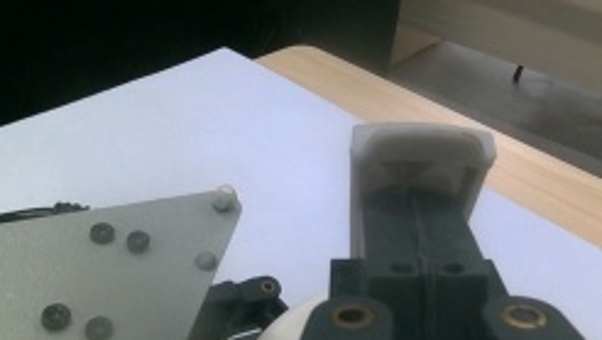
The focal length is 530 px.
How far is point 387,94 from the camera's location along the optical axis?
1.682ft

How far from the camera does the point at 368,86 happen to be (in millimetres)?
525

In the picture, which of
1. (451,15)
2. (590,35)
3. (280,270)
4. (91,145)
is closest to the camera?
(280,270)

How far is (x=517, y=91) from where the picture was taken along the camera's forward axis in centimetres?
183.4

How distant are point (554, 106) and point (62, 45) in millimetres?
1558

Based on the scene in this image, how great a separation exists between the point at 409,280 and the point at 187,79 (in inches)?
17.82

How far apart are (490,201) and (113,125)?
0.973 feet

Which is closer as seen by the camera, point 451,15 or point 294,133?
point 294,133

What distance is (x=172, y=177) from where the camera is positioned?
15.14 inches

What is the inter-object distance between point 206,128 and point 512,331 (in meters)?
0.389

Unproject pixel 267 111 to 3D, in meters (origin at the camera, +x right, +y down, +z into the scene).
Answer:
(-0.026, -0.049, 0.453)

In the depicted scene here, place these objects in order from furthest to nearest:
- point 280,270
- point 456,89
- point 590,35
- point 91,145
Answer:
point 456,89 → point 590,35 → point 91,145 → point 280,270

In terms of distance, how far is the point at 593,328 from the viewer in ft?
0.867

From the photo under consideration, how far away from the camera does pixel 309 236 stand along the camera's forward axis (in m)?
0.332

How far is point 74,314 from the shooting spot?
9.6 cm

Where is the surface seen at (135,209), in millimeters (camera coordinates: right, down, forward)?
(-35, 9, 118)

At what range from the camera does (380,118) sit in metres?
0.476

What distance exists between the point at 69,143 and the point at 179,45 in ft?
1.560

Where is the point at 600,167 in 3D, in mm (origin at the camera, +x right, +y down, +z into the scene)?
(879, -9, 1476)

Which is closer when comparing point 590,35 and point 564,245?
point 564,245

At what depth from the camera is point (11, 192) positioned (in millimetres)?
379

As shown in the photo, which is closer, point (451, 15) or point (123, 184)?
point (123, 184)

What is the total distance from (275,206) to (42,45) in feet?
1.669
